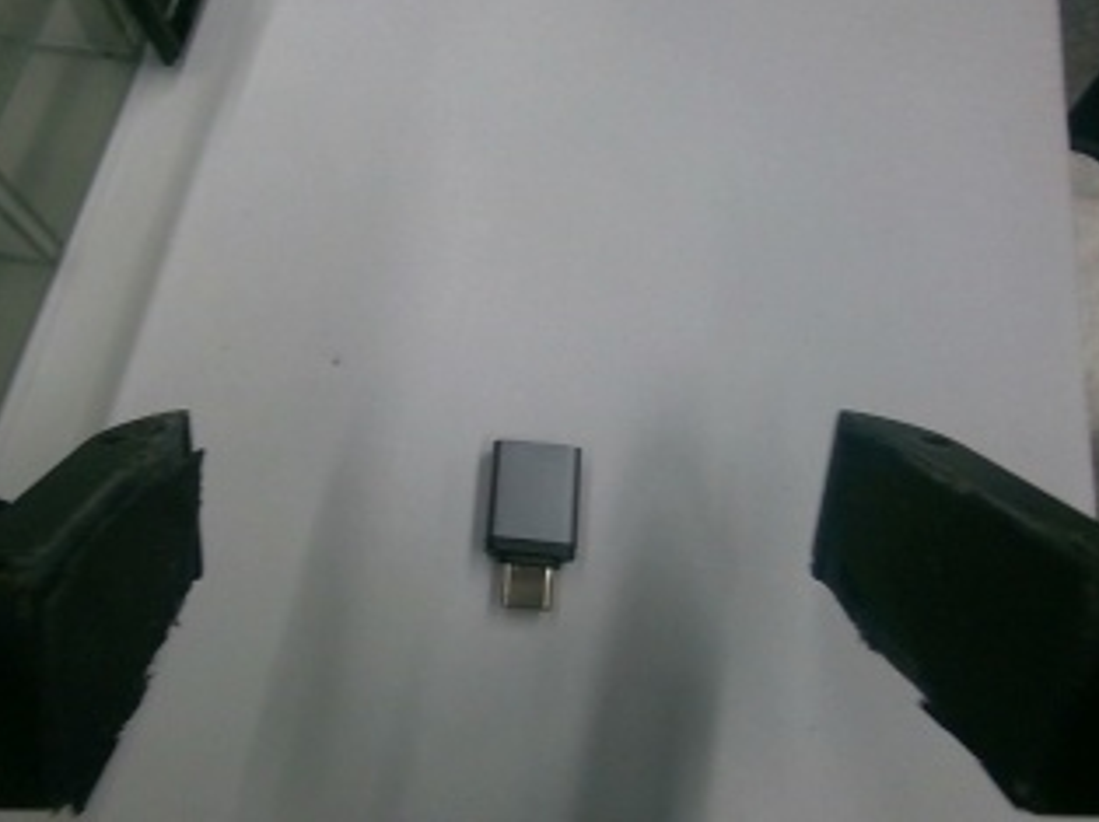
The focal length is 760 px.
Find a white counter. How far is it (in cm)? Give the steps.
Location: (680, 194)
Opposite edges: (8, 402), (1083, 402)
Size in pixels = 1083 − 8 = 1075 px
Real size ≈ 19.3 cm
Depth = focal length × real size ÷ size in pixels = 760 × 19.3 ÷ 1075 = 13.6 cm
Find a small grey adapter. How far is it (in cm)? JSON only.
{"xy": [533, 515], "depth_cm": 12.1}
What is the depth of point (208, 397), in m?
0.14
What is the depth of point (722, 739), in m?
0.12
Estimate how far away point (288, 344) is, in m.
0.14
